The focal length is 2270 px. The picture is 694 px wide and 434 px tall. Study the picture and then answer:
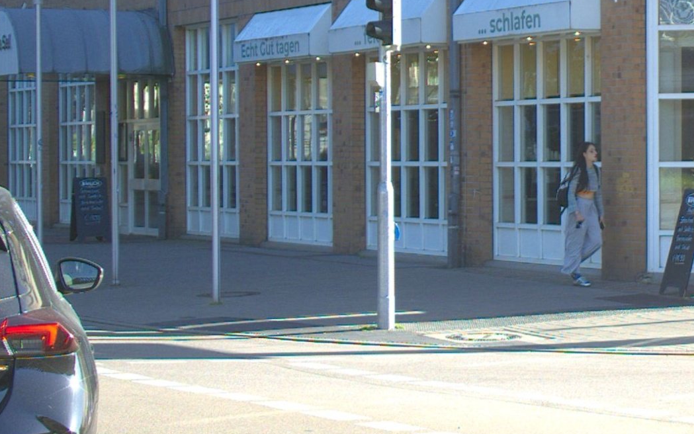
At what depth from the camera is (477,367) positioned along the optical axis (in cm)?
1867

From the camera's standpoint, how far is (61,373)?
7.29 meters

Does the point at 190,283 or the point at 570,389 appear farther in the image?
the point at 190,283

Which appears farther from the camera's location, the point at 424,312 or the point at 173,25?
the point at 173,25

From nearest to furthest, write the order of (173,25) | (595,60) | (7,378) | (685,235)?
(7,378) → (685,235) → (595,60) → (173,25)

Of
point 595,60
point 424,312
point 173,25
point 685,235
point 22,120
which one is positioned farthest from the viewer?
point 22,120

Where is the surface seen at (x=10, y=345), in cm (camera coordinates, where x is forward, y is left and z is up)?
(723, 106, -40)

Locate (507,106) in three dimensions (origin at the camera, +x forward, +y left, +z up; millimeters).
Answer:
(29756, -2112, 1451)

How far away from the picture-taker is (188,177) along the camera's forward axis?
40.7m

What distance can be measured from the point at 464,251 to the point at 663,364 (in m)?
12.2

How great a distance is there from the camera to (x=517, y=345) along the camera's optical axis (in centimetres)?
2085

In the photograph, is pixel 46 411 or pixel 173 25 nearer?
pixel 46 411

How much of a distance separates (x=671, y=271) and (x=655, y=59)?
2.46 meters

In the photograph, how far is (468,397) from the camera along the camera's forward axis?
52.3 ft

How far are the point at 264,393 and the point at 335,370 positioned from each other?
221 centimetres

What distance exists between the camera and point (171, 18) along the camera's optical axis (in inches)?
1606

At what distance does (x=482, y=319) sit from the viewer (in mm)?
23167

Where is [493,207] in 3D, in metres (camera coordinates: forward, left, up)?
(29.77, -1.93, 0.12)

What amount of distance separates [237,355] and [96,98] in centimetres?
2738

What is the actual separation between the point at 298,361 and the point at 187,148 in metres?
21.5

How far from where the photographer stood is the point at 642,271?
26559mm

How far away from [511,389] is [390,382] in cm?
116

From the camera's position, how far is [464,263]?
30694 mm
